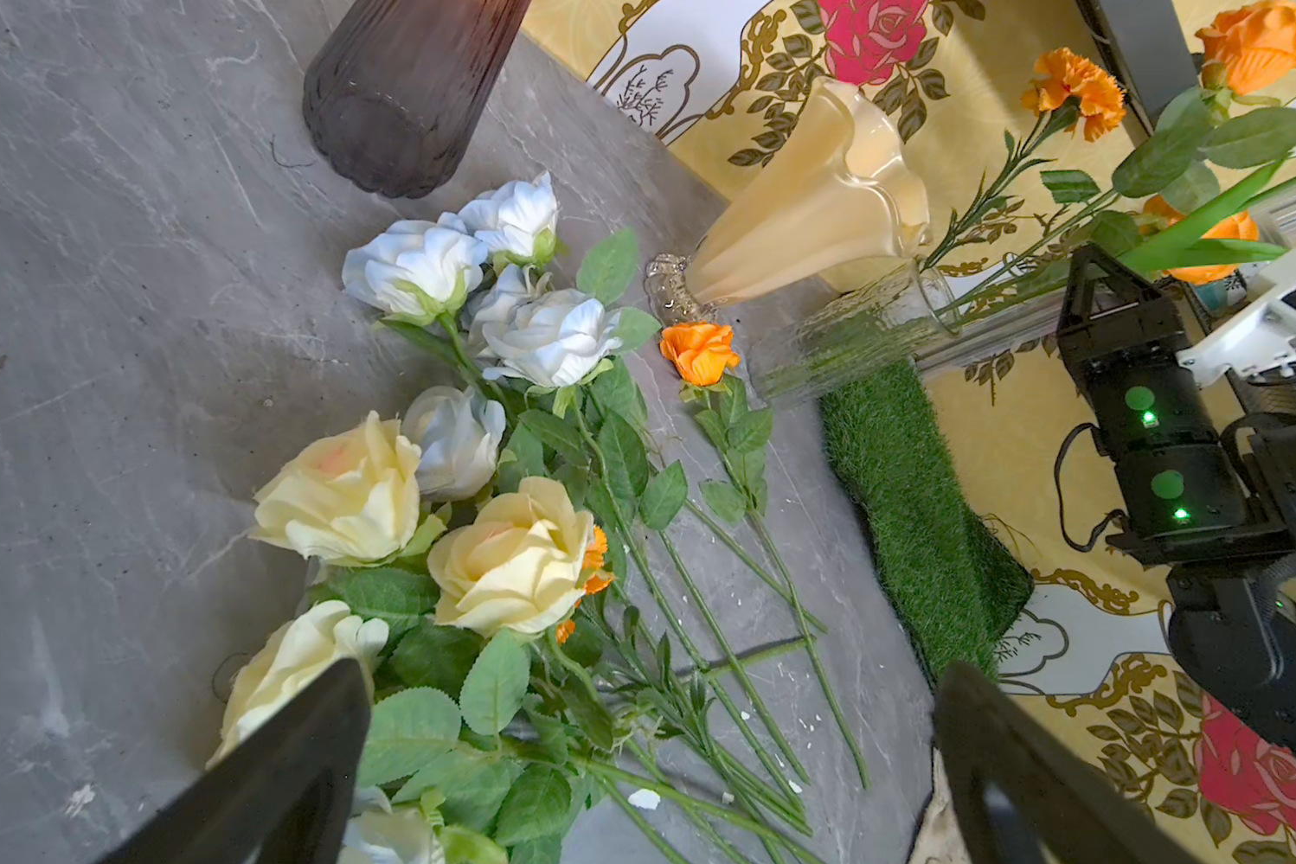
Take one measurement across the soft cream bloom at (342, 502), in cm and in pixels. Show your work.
True size ≈ 5.7 cm
Edges: (307, 448), (381, 560)
Size in pixels = √((381 - 307)² + (560 - 448)²) = 134 px
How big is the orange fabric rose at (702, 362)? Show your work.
True size ≈ 5.7 cm
Edges: (691, 323), (709, 385)
Size in pixels = √((709 - 691)² + (385 - 323)²) = 65 px
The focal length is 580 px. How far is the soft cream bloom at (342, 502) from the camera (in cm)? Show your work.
Distance from the camera = focal length · true size / size in pixels = 580 · 5.7 / 134 = 24.7 cm
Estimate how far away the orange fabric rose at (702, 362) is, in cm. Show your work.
Distance from the camera = focal length · true size / size in pixels = 580 · 5.7 / 65 = 50.9 cm
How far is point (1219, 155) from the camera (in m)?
0.437
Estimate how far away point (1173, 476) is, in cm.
35.0
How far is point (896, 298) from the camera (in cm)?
52.0
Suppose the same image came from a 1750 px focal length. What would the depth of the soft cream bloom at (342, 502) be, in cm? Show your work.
Distance from the camera = focal length · true size / size in pixels = 1750 · 5.7 / 134 = 74.4 cm
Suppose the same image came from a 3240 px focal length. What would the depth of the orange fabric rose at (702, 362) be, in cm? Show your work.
Distance from the camera = focal length · true size / size in pixels = 3240 · 5.7 / 65 = 284.1 cm
